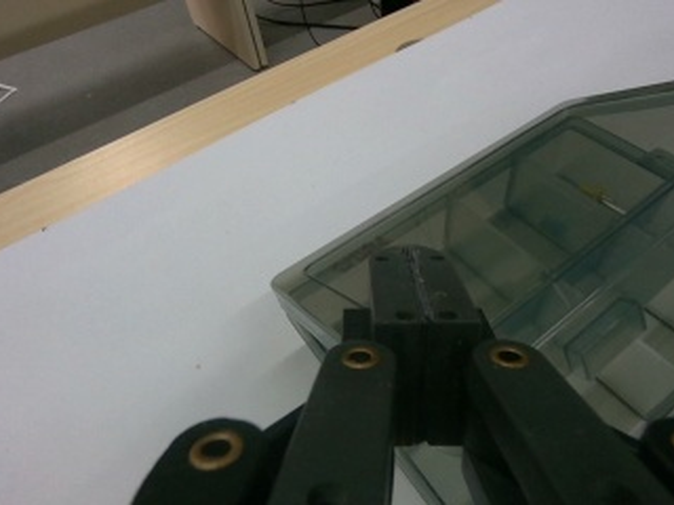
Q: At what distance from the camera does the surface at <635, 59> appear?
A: 34.0cm.
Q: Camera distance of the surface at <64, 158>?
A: Close to 150.2cm.
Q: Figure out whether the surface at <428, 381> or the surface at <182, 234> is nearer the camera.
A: The surface at <428, 381>, I think.
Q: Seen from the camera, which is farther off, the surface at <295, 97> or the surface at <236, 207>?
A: The surface at <295, 97> is more distant.
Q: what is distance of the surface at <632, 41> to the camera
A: Looks like 35.6cm.
